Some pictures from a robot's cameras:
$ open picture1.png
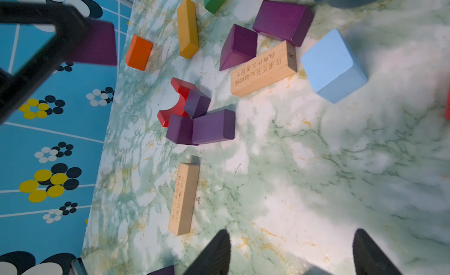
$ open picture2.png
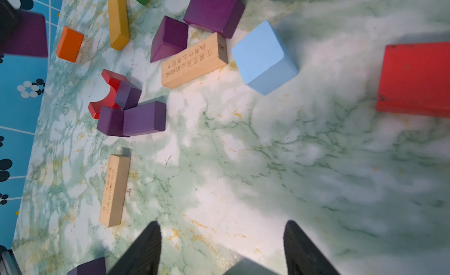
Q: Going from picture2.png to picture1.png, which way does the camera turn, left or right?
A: Left
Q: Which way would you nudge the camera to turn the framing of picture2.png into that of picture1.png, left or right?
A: Left
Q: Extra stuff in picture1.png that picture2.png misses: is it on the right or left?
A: Left
